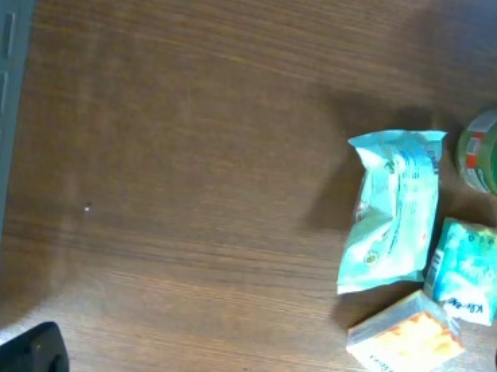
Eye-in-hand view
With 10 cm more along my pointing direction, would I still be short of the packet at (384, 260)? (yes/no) Yes
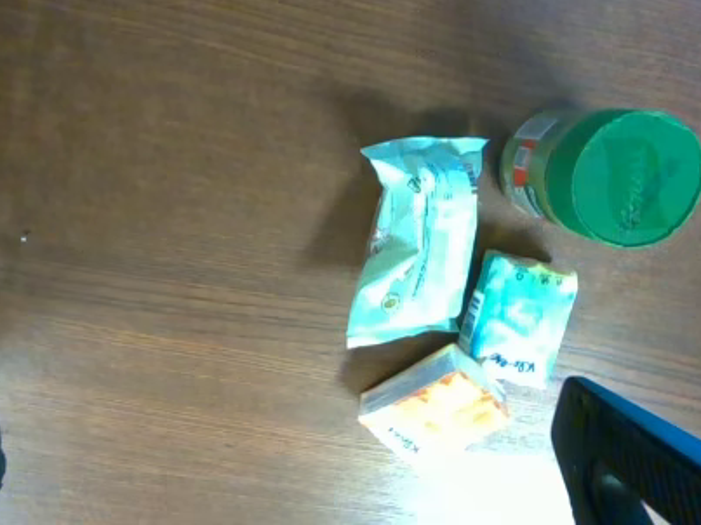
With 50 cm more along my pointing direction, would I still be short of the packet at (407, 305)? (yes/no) No
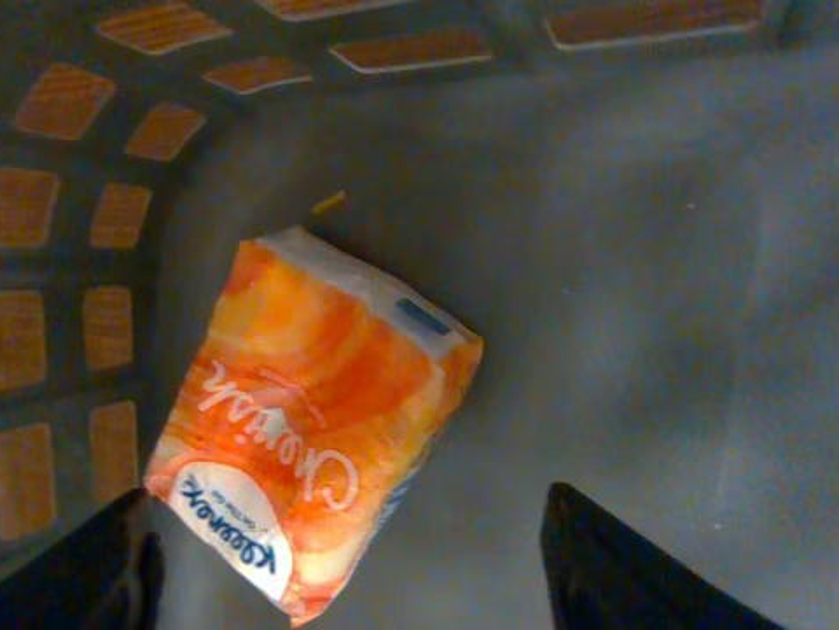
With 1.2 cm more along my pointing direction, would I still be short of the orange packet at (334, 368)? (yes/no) Yes
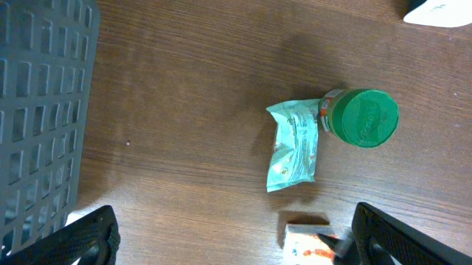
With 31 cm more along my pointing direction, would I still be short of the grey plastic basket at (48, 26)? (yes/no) No
